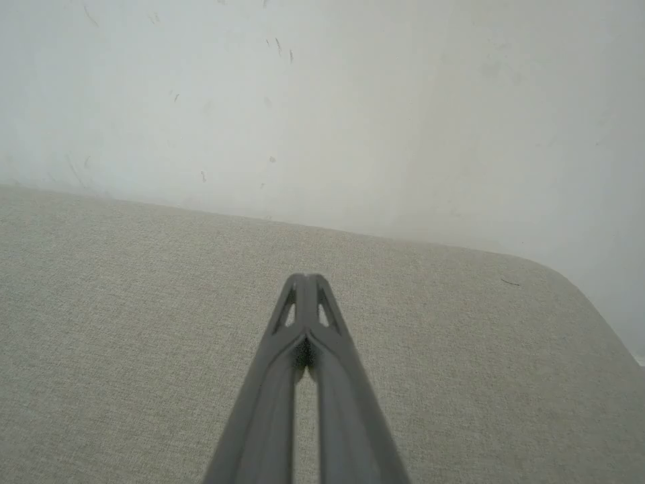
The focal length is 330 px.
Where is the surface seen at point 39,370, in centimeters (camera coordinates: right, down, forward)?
(-20.1, 9.2, 22.2)

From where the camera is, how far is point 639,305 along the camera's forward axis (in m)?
0.610

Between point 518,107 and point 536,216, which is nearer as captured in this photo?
point 518,107

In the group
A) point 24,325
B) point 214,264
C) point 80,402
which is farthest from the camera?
point 214,264

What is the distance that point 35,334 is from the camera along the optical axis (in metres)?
0.244

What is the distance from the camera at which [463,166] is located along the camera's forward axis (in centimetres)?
50.6

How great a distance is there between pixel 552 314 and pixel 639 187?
30.0 cm

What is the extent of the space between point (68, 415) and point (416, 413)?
234 mm

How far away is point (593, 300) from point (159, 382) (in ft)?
2.376

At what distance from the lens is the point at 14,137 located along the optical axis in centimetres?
57.5

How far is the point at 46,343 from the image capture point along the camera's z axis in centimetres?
23.9

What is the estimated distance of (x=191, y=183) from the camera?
58.2cm

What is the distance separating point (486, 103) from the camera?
0.452 m

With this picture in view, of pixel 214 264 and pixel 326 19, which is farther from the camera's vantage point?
pixel 326 19

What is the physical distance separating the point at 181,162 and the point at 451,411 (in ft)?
1.750

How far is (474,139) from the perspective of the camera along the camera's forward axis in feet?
1.581

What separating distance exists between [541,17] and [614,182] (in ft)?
0.872

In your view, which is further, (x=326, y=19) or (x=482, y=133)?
(x=482, y=133)

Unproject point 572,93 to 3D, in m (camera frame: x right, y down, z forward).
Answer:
(0.325, -0.194, 0.432)

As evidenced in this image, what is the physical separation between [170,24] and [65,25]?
17.0 cm

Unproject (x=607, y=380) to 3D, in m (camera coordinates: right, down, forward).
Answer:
(0.258, 0.126, 0.300)

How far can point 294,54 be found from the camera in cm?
44.5

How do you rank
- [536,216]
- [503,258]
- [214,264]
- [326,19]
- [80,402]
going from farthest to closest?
[536,216] > [503,258] > [326,19] > [214,264] > [80,402]
